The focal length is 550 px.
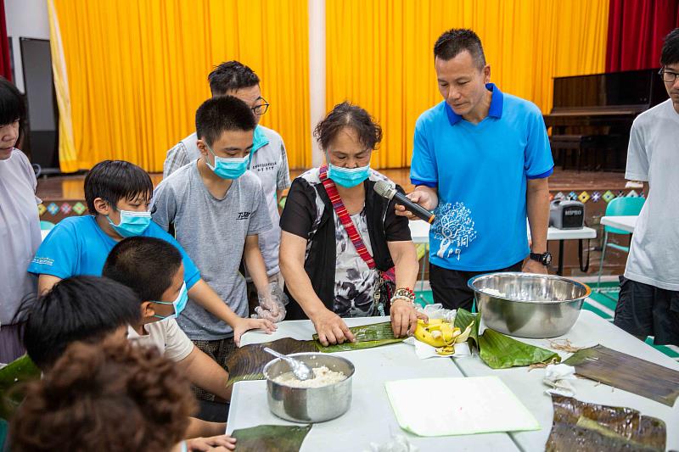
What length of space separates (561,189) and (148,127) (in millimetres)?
5006

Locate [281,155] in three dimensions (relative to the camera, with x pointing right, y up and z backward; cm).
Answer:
(-30, 36, -283)

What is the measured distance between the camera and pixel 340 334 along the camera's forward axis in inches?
61.6

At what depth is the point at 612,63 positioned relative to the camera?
25.7ft

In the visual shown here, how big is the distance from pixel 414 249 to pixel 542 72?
22.9ft

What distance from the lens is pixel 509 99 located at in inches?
82.4

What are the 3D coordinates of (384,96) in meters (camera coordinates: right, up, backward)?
(0.61, 1.79, -7.53)

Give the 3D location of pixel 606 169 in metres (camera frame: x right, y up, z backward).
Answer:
(3.39, 0.72, -6.96)

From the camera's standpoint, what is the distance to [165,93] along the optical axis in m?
7.00

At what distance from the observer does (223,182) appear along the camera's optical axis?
6.63 ft

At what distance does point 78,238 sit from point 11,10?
6.16 metres

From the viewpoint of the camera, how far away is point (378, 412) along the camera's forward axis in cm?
120

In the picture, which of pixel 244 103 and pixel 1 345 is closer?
pixel 1 345

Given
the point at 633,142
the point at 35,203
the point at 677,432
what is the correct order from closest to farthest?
the point at 677,432 → the point at 35,203 → the point at 633,142

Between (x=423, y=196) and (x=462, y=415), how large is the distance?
1.06 meters

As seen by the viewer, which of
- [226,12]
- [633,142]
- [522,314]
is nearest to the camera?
[522,314]

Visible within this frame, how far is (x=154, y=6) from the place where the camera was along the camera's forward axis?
673 centimetres

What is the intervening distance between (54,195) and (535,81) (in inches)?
254

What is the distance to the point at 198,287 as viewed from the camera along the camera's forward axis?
1858mm

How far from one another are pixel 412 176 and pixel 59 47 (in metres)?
5.98

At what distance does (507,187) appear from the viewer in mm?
2066

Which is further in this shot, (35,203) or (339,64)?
(339,64)

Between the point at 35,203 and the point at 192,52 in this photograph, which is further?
the point at 192,52
